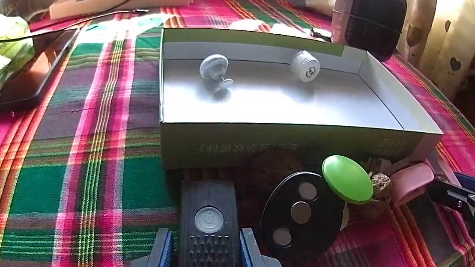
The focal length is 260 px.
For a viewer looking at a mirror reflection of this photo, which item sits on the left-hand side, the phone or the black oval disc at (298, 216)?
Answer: the black oval disc
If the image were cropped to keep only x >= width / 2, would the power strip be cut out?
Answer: yes
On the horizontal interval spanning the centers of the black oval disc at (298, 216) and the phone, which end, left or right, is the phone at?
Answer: left
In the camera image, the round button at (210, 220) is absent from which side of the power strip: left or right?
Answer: left
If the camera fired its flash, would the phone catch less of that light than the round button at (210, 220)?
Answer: yes
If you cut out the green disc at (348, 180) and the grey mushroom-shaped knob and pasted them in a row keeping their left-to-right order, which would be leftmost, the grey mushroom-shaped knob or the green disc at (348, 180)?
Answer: the grey mushroom-shaped knob
